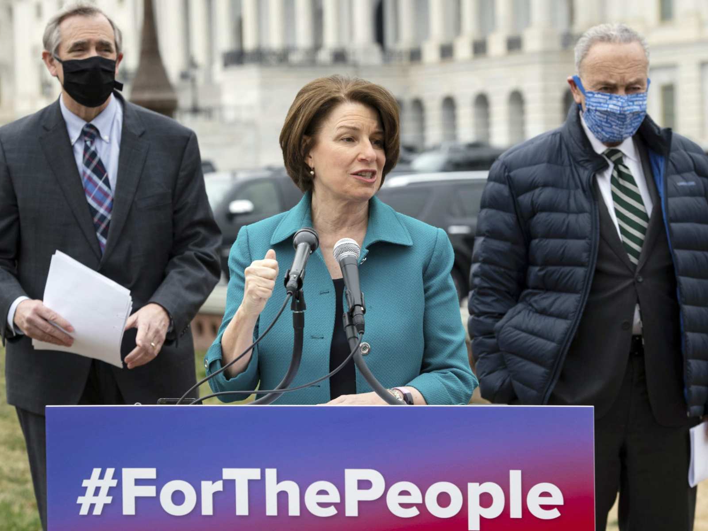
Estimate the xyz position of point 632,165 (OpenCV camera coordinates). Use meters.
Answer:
(0.98, -0.35, 8.98)

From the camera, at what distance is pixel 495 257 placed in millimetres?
9010

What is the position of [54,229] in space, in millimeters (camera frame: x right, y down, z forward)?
(-1013, -121, 8620)

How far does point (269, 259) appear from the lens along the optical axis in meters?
6.41

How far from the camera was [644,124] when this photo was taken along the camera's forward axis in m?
8.82

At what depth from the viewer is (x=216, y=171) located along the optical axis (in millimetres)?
59016

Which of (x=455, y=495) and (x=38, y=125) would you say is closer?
(x=455, y=495)

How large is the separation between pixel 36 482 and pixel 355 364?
2.79 m

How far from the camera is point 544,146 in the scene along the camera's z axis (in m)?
9.04

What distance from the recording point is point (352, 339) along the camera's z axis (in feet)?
20.1

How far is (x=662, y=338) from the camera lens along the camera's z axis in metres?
8.68

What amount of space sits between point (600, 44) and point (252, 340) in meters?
2.37

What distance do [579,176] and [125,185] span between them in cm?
156

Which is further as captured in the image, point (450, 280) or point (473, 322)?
point (473, 322)

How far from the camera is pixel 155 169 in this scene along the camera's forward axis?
8.80 metres

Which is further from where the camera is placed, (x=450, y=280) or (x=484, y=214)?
(x=484, y=214)

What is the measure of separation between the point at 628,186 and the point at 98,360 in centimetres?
194

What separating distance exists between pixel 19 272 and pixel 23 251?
0.09m

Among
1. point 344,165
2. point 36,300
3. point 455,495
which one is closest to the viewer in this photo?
point 455,495

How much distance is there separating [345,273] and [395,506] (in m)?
0.78

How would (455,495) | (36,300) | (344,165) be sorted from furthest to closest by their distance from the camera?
(36,300), (344,165), (455,495)

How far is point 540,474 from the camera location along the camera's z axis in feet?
18.7

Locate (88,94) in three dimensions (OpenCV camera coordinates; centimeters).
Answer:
(-91, -59, 876)
